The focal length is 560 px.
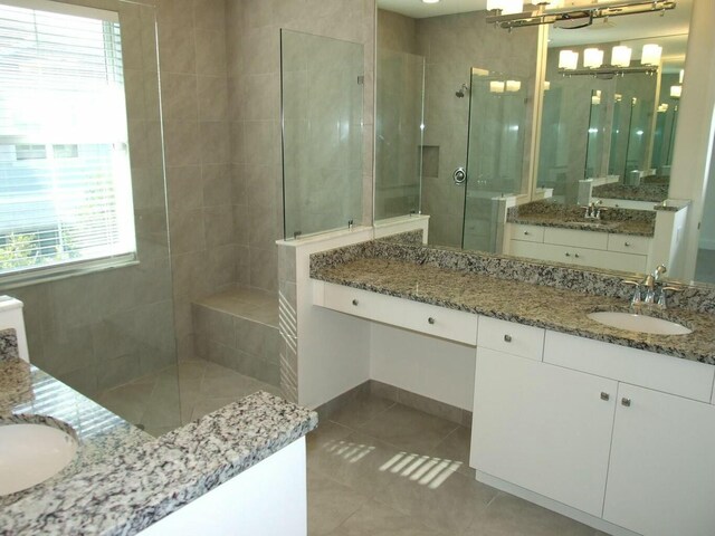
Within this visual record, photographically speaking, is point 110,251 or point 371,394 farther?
point 371,394

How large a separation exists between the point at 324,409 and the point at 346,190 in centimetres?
121

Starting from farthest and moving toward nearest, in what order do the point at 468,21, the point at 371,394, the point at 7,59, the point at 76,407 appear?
the point at 371,394 > the point at 468,21 > the point at 7,59 > the point at 76,407

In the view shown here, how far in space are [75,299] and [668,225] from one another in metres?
2.69

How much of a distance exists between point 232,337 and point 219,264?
641mm

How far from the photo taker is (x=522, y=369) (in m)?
2.19

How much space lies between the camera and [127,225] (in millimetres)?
2740

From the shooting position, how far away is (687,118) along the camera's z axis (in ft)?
7.17

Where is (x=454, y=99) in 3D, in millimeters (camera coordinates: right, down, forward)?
(487, -847, 2811)

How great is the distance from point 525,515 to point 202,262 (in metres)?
2.65

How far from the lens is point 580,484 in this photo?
2.13m

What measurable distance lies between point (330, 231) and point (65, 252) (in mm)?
1275

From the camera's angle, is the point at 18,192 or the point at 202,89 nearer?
the point at 18,192

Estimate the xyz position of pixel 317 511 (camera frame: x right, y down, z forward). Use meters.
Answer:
(-0.16, 1.01, 2.31)

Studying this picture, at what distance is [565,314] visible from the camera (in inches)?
84.0

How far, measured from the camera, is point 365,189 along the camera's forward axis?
10.2 ft

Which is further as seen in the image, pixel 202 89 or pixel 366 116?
pixel 202 89

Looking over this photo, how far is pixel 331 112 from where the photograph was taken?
9.78 ft

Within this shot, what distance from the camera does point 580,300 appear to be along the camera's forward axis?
2322 millimetres

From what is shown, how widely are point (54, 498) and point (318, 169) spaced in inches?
95.6

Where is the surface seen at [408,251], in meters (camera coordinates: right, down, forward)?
(0.28, -0.09, 3.06)

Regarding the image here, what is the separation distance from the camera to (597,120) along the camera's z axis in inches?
95.0

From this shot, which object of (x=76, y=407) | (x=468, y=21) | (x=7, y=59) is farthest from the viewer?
(x=468, y=21)
